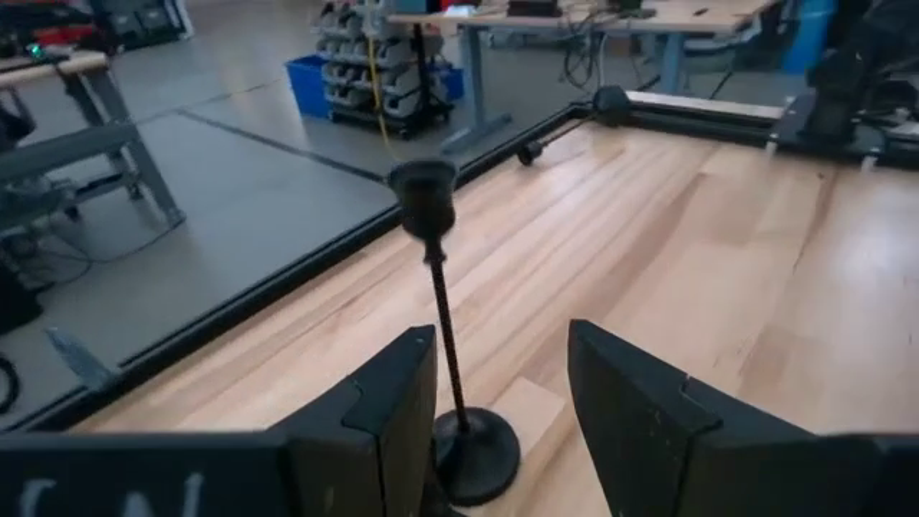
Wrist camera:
Distance from the fingertips to the black candle stick holder at (477, 457): 21 cm.
